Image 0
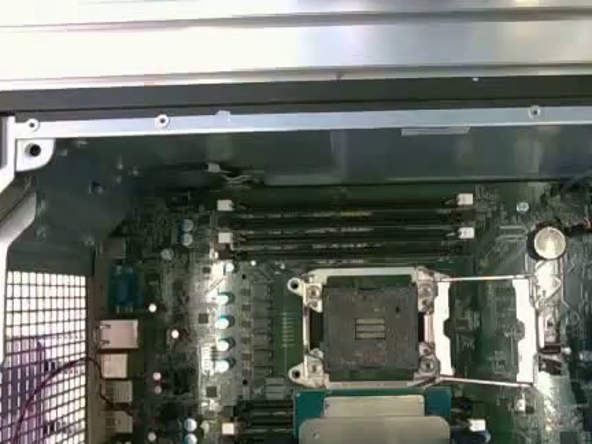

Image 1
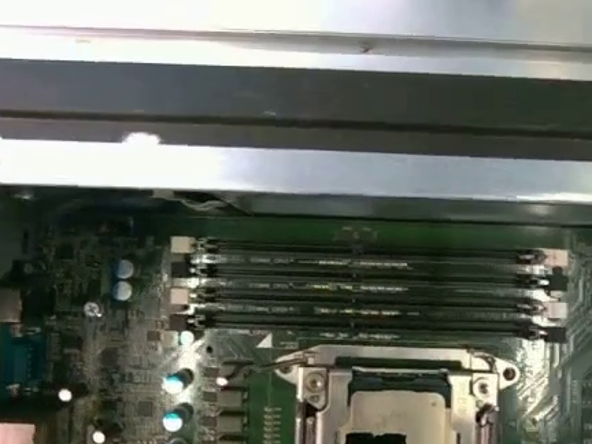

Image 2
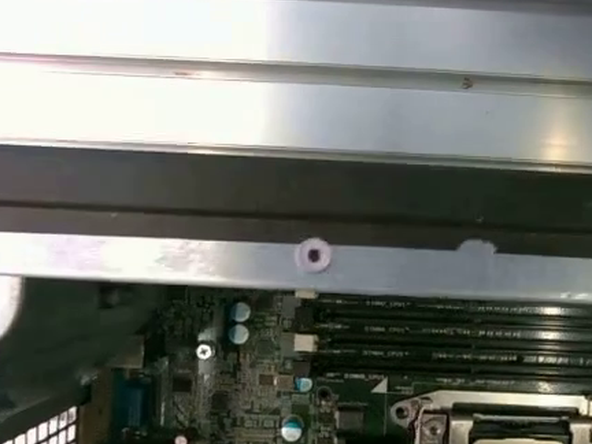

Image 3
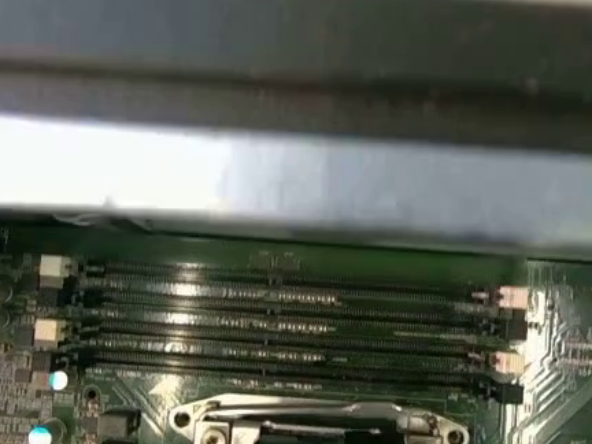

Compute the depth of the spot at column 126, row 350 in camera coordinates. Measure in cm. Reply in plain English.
Close to 18.9cm.

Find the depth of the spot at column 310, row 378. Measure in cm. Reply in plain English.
Close to 18.4cm.

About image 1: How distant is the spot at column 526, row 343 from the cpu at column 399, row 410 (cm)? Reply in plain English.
Best guess: 6.1cm.

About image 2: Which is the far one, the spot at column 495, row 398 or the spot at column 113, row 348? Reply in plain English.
The spot at column 495, row 398 is further away.

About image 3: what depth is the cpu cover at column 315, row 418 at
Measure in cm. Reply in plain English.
Around 18.1cm.

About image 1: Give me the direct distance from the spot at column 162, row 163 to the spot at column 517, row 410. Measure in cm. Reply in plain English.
Roughly 19.7cm in a straight line.

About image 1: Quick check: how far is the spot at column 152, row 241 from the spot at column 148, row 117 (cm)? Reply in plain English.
15.7cm or so.

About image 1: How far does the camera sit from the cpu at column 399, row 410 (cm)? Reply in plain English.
Approximately 21.4cm.

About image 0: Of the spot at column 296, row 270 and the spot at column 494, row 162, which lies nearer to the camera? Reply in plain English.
Going with the spot at column 494, row 162.

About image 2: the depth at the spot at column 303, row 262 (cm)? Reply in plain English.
It's about 7.7cm away.

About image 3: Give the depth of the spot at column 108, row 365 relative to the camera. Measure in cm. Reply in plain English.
Maybe 18.9cm.

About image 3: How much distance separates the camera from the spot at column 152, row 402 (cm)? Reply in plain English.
Its depth is about 18.7cm.

